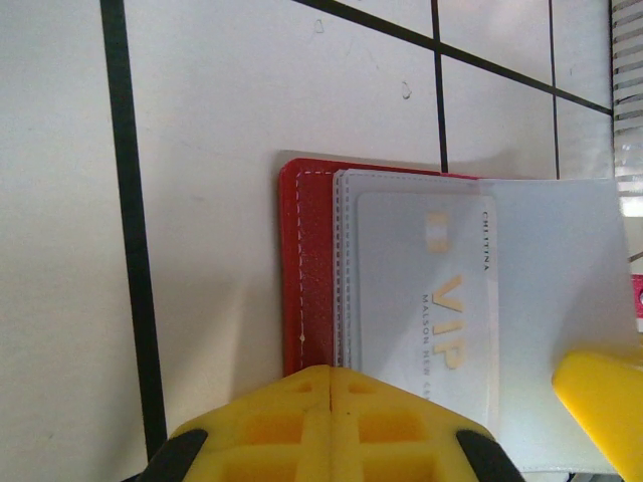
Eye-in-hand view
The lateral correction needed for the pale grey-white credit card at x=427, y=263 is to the right.
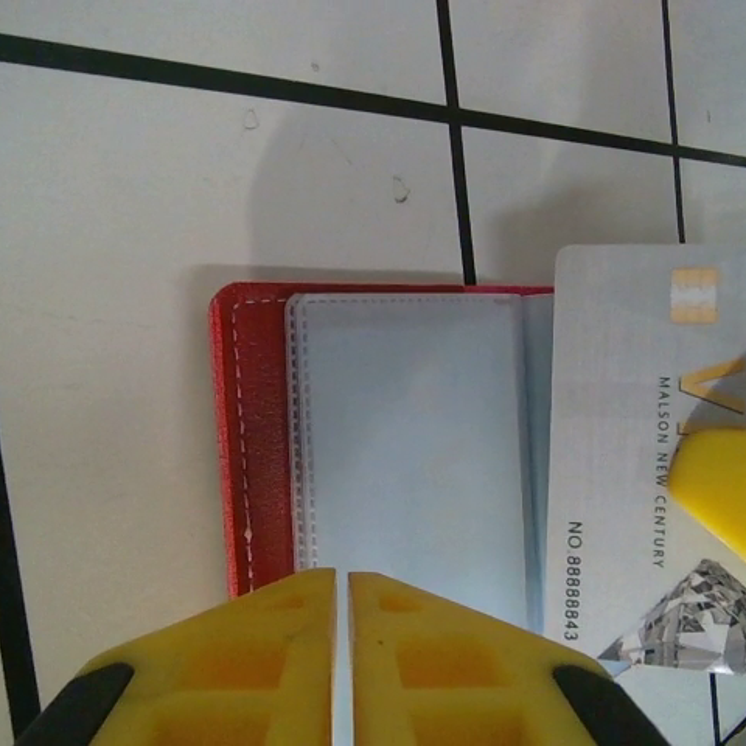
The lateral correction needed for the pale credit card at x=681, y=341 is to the right.
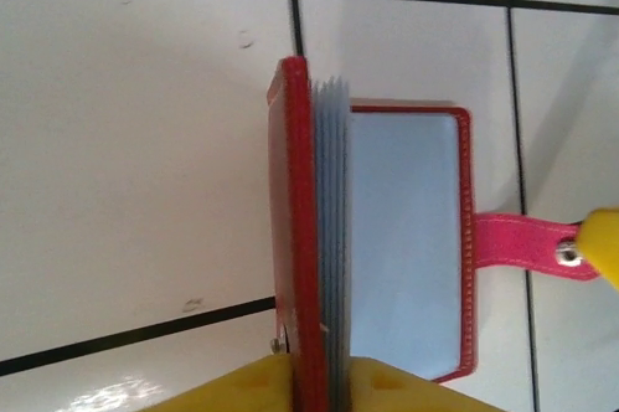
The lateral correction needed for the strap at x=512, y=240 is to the right.
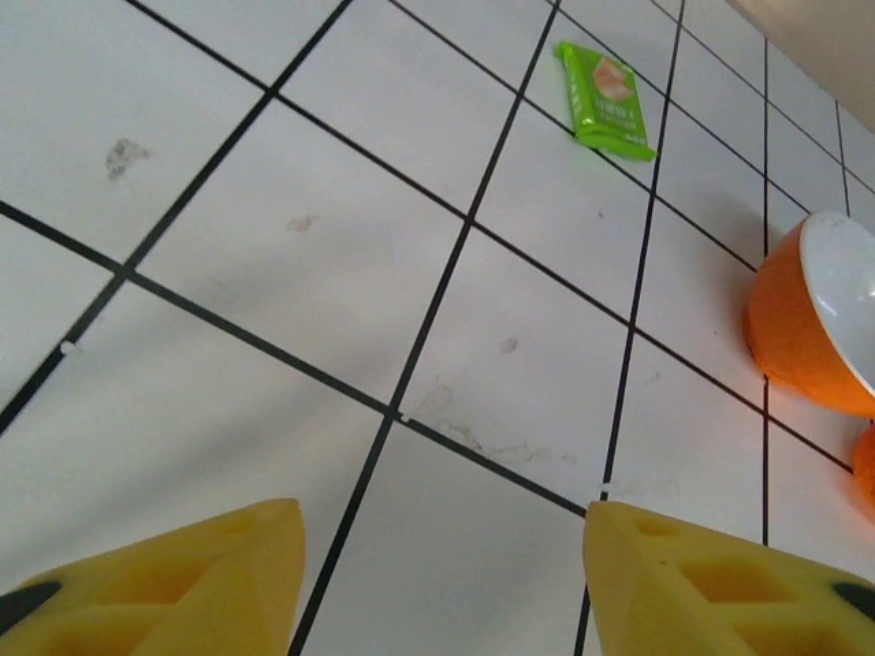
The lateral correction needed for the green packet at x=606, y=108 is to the right.
